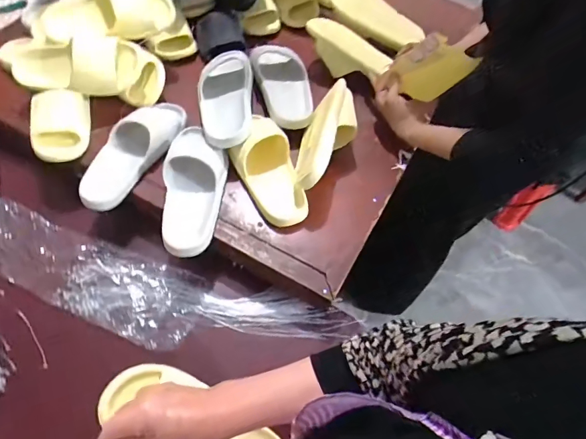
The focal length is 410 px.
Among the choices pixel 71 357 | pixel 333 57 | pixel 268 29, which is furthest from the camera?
pixel 268 29

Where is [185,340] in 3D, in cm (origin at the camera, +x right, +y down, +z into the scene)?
(-17.8, 20.0, 65.9)

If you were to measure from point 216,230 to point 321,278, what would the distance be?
0.20 meters

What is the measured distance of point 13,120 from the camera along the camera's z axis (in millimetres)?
822

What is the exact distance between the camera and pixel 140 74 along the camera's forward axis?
2.605 feet

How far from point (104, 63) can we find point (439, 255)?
3.184ft

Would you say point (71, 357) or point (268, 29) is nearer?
point (71, 357)

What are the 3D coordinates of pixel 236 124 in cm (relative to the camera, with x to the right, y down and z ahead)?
(-10.1, -16.7, 71.0)

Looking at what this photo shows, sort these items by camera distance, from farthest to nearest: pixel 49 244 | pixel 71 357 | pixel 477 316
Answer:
pixel 477 316, pixel 49 244, pixel 71 357

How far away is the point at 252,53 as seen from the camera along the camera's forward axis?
0.88 m

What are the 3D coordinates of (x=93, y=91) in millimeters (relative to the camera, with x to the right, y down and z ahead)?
(-386, -248, 753)

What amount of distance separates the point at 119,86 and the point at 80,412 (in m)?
0.58

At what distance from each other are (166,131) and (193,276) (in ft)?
0.95

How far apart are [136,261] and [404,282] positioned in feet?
2.99

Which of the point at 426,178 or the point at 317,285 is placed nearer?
the point at 317,285

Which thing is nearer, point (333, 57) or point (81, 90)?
point (81, 90)

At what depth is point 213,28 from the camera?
906mm

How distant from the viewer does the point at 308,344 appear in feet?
2.28

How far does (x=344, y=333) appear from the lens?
0.67 meters

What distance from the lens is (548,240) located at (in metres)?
1.63

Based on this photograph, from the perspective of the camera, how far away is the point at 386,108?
0.77 meters

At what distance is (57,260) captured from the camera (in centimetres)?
70.0

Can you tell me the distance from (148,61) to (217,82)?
145mm
